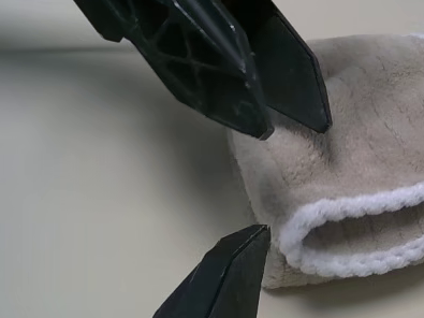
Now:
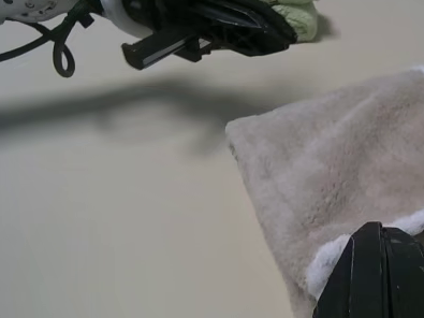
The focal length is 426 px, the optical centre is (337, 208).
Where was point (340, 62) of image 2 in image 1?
[339, 8]
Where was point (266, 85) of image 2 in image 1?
hidden
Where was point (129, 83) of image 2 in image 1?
out of view
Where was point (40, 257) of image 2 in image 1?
out of view
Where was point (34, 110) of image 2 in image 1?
out of view
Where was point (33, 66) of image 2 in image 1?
out of view
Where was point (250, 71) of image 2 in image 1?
out of view
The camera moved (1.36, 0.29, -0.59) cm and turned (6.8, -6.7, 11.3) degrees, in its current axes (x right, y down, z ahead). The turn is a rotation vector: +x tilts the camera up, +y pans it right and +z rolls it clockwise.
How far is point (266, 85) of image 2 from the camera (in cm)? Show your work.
In image 1: hidden, so can't triangulate
Estimated depth ≈ 37.6 cm
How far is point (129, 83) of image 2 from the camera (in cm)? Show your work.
In image 1: out of view, so can't triangulate
Estimated depth ≈ 38.2 cm
